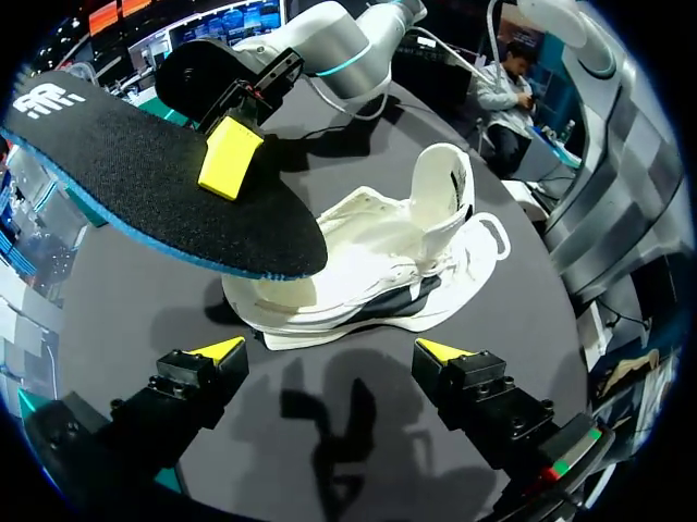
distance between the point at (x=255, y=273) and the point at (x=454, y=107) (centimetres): 300.2
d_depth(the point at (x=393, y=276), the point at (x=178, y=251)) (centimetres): 7.9
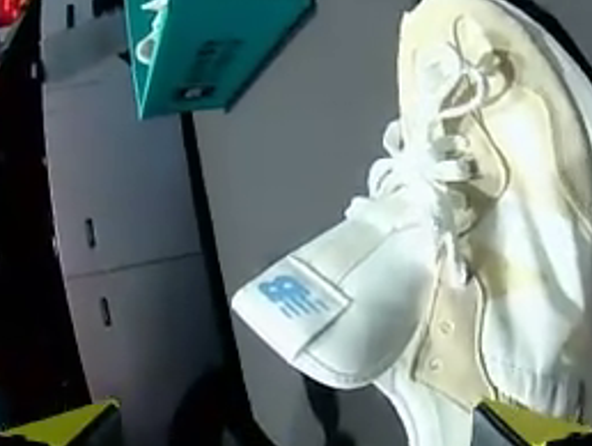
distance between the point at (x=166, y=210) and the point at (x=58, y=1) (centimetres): 141.3
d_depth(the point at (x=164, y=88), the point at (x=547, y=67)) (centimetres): 41.2
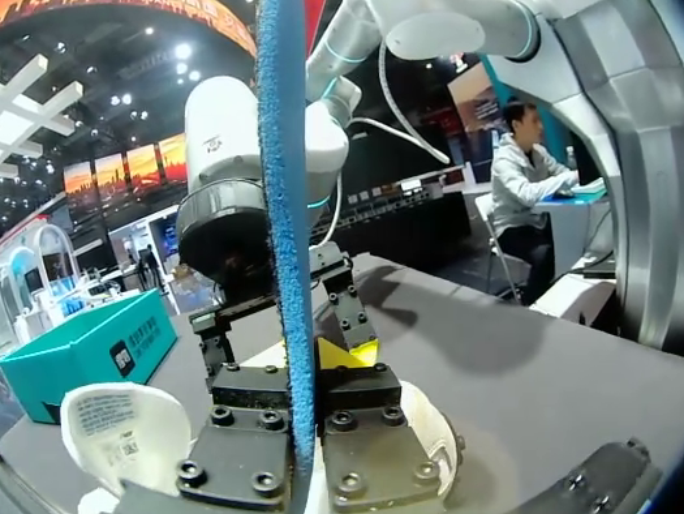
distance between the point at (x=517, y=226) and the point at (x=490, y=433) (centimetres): 139.5
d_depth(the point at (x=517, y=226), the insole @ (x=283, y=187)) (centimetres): 120.2
